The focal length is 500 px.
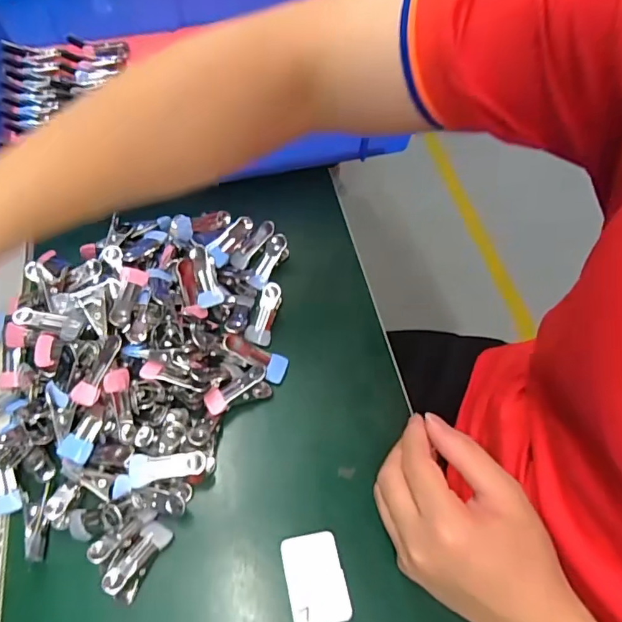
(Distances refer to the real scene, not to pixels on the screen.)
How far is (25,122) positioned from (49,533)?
39.3 cm

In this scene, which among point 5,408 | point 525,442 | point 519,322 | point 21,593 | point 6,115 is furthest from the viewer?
point 519,322

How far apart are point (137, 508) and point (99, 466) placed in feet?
0.13

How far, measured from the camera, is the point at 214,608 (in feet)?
1.02

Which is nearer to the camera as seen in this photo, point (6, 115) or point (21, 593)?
point (21, 593)

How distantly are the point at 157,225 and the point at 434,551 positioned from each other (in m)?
0.34

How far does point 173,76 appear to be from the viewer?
267 millimetres

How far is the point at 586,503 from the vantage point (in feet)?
1.11

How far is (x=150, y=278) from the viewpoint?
0.40 metres

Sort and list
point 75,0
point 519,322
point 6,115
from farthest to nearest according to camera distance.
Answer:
1. point 519,322
2. point 75,0
3. point 6,115

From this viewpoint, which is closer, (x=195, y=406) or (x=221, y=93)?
(x=221, y=93)

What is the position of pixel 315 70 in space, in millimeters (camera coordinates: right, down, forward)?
(1, -138, 289)

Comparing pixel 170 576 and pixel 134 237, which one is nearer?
pixel 170 576

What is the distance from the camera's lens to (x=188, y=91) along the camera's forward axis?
0.28m

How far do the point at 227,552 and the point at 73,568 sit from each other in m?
0.10

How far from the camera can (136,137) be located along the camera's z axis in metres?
0.29

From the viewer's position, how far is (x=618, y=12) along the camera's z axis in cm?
21.1

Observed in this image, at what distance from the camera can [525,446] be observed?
0.41m

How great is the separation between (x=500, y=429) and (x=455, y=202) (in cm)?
50.6

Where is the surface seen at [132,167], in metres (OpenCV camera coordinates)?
(-0.112, -0.090, 0.300)

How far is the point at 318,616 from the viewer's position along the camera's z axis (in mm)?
297

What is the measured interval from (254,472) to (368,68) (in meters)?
0.27

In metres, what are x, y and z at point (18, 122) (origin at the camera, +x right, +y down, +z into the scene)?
(-0.297, -0.191, 0.478)
